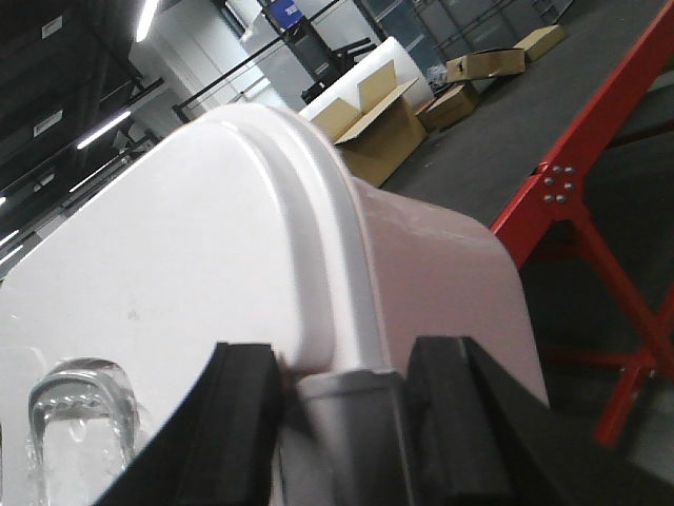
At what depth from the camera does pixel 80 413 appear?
0.589 ft

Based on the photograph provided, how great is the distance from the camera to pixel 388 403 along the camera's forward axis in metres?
0.102

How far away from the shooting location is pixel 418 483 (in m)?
0.092

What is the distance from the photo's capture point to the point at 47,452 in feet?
0.609

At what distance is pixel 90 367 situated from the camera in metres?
0.180

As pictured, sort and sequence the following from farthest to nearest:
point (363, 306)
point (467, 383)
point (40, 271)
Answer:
point (40, 271) → point (363, 306) → point (467, 383)

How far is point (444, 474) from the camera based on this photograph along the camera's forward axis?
77 millimetres

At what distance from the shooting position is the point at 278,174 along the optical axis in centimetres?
15.1

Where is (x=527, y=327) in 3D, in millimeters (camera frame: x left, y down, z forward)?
(-91, 43, 249)

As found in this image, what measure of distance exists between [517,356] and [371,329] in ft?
0.387

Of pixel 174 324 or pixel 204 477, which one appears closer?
pixel 204 477

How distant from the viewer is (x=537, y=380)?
0.805 ft

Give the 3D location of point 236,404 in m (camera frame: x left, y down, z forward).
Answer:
(0.017, 0.029, 0.091)

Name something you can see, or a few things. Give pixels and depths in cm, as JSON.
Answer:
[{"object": "white lid", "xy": [180, 274], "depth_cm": 16.5}]

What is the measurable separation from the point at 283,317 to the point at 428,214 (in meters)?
0.102

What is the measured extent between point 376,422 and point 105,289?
0.420 feet

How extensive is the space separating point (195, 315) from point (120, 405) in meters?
0.039

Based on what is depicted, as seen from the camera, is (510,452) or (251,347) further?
(251,347)
